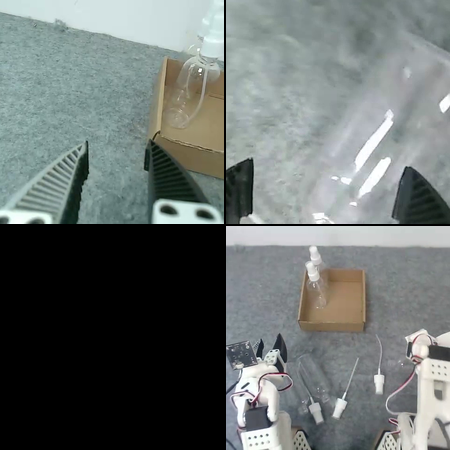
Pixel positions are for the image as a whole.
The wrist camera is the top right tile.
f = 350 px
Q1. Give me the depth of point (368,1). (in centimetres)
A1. That's 18.3 cm.

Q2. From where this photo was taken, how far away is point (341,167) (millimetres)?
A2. Around 194 mm.

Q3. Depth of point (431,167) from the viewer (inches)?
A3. It's roughly 7.1 in from the lens.

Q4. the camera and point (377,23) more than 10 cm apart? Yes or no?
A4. Yes

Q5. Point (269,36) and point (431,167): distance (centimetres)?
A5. roughly 11.2 cm

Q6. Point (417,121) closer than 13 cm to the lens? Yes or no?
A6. No

